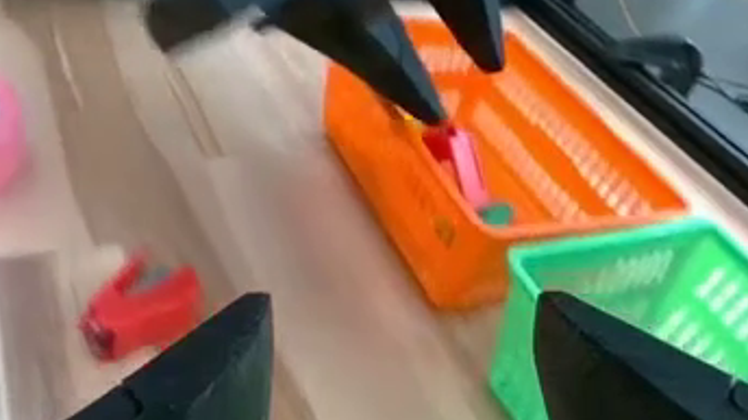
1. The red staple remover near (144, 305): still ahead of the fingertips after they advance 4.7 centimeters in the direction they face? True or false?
True.
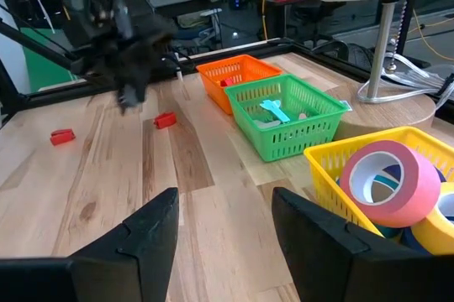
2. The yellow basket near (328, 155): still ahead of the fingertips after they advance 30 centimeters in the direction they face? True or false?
False.
